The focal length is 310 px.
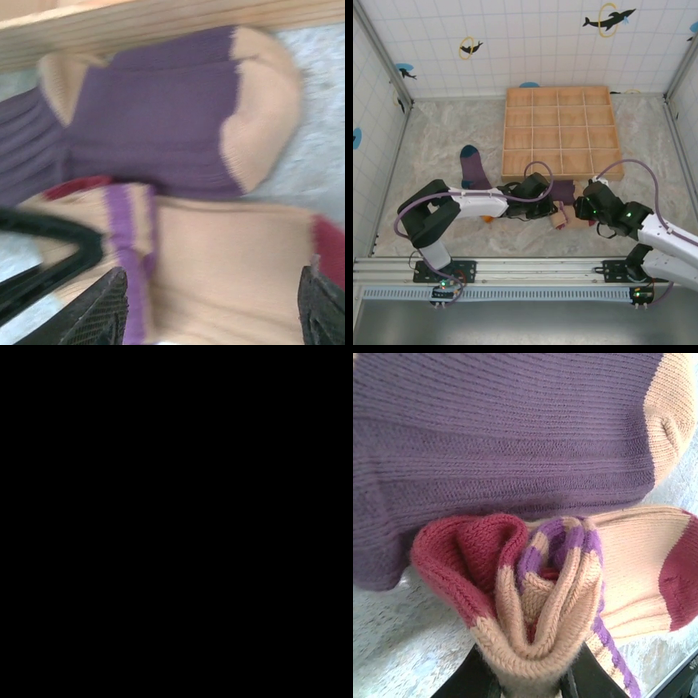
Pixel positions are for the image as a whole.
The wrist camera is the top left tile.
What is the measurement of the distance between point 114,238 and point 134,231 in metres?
0.01

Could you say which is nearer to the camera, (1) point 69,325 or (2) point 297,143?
(1) point 69,325

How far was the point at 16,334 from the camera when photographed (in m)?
0.23

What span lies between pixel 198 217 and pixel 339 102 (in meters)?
0.10

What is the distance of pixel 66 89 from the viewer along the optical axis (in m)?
0.22

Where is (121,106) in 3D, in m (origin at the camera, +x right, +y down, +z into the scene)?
(-0.031, -0.041, 0.197)

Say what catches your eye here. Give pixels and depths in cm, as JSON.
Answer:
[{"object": "tray", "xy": [212, 5], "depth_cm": 15.8}]

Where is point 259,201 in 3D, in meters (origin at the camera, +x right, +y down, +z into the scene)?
(0.048, 0.016, 0.167)

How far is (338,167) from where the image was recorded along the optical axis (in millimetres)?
152

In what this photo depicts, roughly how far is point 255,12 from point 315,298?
144mm

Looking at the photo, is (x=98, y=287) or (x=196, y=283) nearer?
(x=98, y=287)

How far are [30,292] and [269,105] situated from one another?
0.14 metres

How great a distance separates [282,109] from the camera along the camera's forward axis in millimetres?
150

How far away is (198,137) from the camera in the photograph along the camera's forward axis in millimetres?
176

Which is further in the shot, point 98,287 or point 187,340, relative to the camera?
point 187,340

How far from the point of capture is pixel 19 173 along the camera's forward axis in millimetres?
236

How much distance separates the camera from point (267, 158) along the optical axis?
5.98 inches

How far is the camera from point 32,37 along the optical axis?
20.7 centimetres
